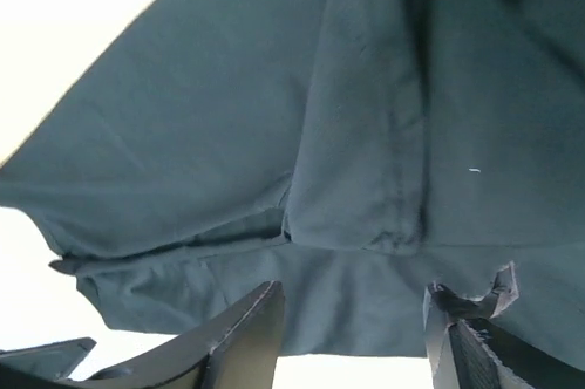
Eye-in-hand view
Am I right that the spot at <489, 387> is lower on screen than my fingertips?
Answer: yes
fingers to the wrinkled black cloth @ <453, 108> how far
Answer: roughly 7.4 centimetres
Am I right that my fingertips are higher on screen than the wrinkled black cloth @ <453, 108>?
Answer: no
